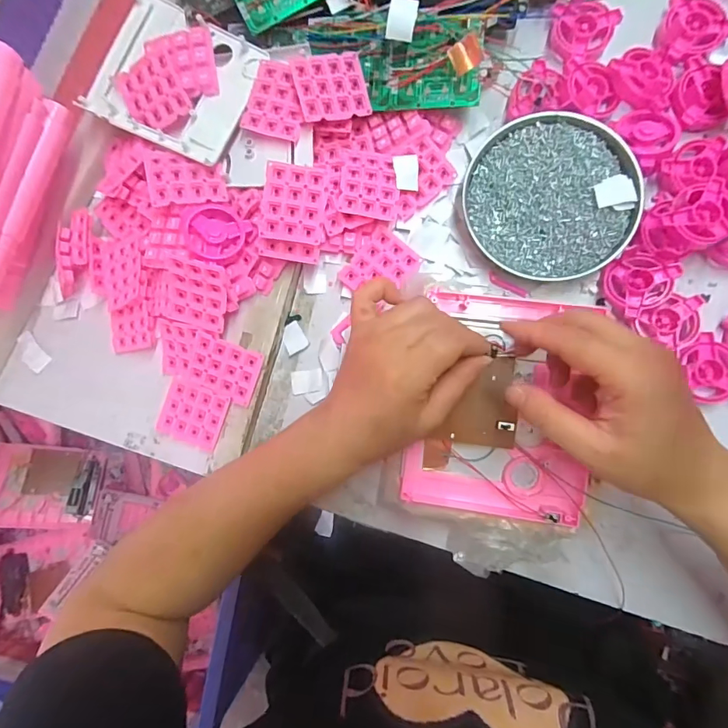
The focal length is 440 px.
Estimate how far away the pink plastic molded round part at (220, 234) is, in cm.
36.2
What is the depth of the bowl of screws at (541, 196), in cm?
36.8
